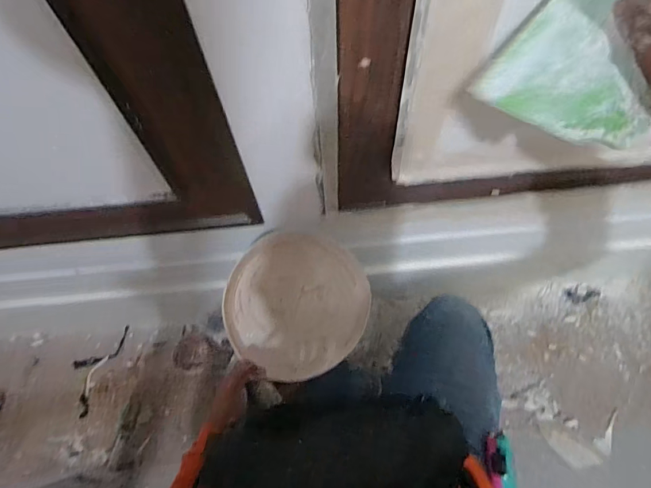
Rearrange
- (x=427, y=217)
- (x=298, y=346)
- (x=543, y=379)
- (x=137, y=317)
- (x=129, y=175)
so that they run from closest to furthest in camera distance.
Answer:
(x=129, y=175)
(x=298, y=346)
(x=427, y=217)
(x=543, y=379)
(x=137, y=317)

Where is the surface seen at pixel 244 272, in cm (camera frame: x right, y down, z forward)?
(-12.0, 4.3, 60.9)

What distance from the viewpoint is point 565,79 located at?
0.295 metres

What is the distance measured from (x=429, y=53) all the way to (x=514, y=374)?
77.6 centimetres

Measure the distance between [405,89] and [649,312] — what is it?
0.924 m

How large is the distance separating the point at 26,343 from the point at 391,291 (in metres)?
0.901

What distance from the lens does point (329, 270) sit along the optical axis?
618 millimetres

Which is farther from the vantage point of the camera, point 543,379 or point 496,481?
point 543,379

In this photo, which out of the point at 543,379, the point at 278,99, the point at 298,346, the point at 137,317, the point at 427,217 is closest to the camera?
the point at 278,99

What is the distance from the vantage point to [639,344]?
3.030ft

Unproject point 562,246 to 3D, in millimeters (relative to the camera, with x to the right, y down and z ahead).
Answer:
(445, 5, 770)

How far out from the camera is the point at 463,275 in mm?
967

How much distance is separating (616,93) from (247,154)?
1.190 feet

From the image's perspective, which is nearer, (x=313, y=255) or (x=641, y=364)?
(x=313, y=255)

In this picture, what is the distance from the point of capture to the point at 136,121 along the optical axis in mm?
421

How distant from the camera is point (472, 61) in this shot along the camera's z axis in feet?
1.292

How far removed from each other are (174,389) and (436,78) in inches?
33.63

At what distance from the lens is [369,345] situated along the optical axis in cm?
95.5

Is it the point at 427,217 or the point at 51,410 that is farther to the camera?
the point at 51,410

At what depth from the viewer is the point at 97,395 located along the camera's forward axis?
3.094ft

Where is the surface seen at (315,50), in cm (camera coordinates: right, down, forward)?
(-0.9, -17.5, 37.0)

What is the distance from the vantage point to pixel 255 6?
33.3 cm

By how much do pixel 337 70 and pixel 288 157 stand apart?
14.6 cm
